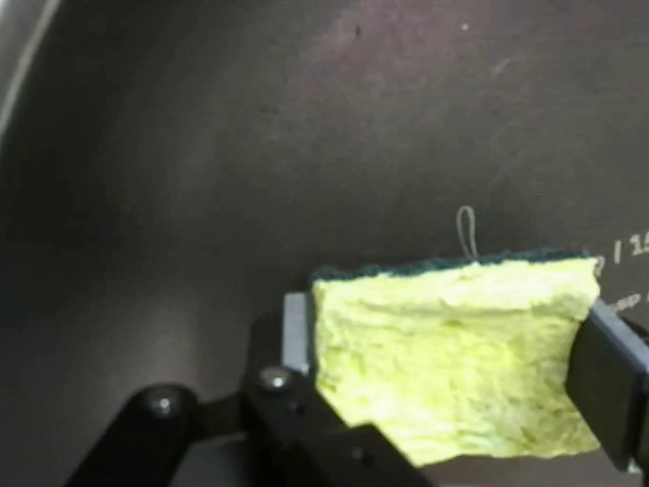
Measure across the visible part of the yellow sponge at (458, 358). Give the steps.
Real span ≈ 4.4 cm
Edge pixels: (453, 263), (464, 455)
Span in pixels = √((464 − 453)² + (455 − 263)²) = 192 px
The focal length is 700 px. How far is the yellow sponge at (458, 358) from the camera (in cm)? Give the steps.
Distance from the camera = focal length × real span ÷ span in pixels = 700 × 4.4 ÷ 192 = 16.0 cm
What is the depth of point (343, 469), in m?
0.094
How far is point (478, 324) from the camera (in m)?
0.154
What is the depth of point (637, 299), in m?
0.181
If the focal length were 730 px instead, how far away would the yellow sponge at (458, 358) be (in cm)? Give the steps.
Distance from the camera = focal length × real span ÷ span in pixels = 730 × 4.4 ÷ 192 = 16.7 cm
